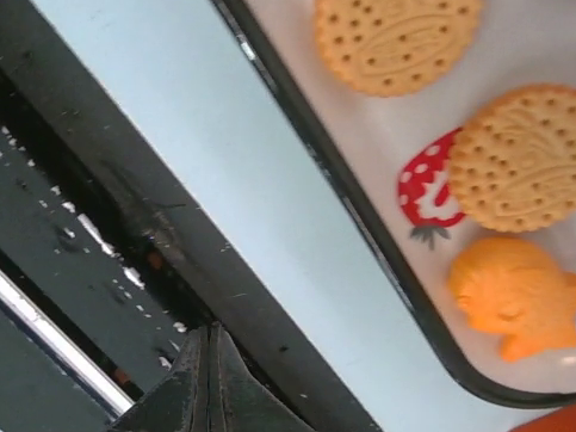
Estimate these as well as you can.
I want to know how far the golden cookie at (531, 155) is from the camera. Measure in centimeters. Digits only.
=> 16.3
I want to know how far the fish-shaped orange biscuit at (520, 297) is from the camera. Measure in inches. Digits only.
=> 7.2
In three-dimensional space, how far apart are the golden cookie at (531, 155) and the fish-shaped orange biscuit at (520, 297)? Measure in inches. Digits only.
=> 2.0
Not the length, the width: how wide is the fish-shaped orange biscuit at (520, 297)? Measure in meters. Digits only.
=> 0.034
